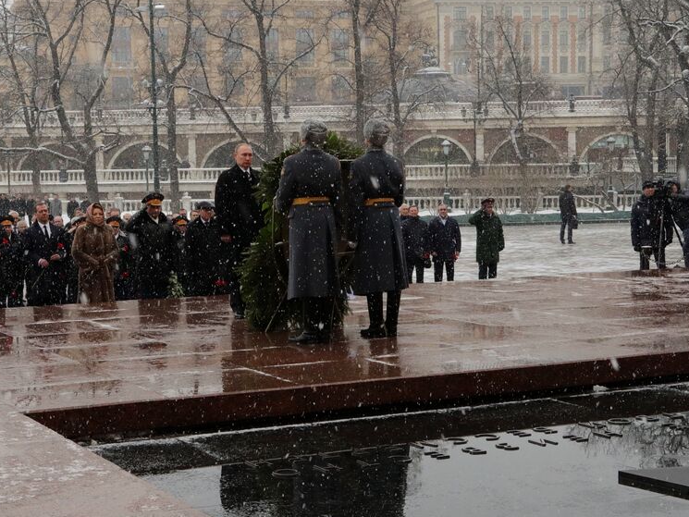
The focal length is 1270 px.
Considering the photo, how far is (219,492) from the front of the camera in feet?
17.4

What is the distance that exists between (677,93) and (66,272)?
3441 centimetres

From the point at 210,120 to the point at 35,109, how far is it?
56.9 ft

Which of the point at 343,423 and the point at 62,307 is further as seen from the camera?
the point at 62,307

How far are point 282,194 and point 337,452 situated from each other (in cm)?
272

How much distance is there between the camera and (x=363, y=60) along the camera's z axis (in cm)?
5519

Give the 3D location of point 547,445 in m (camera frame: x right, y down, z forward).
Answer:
(0.98, 0.91, 6.17)

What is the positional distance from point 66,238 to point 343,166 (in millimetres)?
6857

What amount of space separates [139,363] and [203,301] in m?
4.55

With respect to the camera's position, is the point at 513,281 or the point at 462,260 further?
the point at 462,260

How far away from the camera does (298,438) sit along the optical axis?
644cm

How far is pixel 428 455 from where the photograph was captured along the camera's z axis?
19.5ft

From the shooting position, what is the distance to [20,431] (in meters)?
5.85

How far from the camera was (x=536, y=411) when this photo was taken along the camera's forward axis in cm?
709

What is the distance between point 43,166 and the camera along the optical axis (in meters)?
61.8

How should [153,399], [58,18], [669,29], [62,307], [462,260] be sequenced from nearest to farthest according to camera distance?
1. [153,399]
2. [62,307]
3. [462,260]
4. [669,29]
5. [58,18]

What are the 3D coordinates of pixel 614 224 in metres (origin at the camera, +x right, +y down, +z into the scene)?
(9.04, -1.14, 42.74)

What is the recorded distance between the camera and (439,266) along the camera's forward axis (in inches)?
784

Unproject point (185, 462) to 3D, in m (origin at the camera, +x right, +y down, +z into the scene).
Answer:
(-0.75, 0.96, 5.95)

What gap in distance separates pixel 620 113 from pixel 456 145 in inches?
325

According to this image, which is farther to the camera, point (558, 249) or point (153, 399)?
point (558, 249)

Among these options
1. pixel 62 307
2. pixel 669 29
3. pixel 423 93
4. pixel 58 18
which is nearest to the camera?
pixel 62 307

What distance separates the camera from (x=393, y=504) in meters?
5.03
